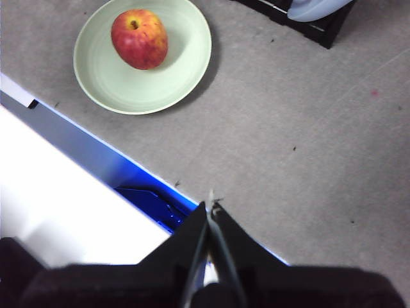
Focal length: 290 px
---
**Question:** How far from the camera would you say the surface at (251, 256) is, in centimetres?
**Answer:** Its depth is about 8.3 cm.

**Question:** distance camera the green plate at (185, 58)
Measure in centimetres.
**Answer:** Depth: 42.5 cm.

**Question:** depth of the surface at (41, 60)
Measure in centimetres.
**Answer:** Its depth is about 44.6 cm.

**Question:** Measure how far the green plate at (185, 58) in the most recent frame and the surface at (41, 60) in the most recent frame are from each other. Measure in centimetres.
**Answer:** Roughly 22.5 cm.

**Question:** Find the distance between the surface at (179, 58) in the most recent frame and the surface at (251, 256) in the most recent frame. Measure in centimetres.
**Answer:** Just about 38.7 cm.

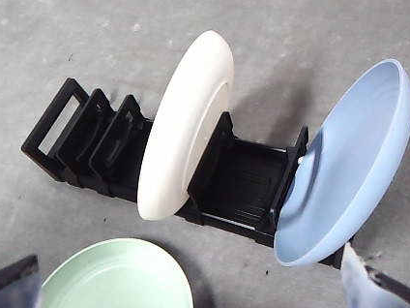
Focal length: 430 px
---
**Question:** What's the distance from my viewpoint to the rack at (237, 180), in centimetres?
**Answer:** I'd say 51.4 cm.

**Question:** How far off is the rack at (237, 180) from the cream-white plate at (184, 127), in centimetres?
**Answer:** Estimated: 18.1 cm.

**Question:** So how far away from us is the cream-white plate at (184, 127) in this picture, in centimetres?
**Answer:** I'd say 35.0 cm.

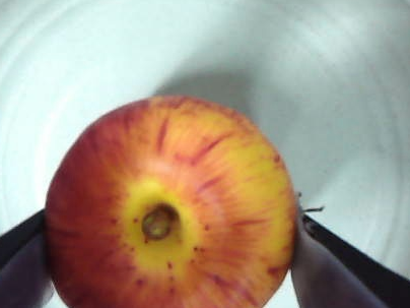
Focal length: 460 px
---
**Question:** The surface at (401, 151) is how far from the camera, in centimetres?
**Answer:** It's 17.0 cm away.

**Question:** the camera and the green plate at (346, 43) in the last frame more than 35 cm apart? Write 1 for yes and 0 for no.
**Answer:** 0

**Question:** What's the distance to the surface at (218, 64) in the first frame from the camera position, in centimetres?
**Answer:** 42.2 cm, roughly.

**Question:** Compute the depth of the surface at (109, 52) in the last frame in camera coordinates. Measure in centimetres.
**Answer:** Approximately 16.5 cm.

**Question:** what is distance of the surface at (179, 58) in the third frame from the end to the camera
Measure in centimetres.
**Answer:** About 42.6 cm from the camera.

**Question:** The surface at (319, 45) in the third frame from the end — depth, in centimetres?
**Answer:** Depth: 41.5 cm.

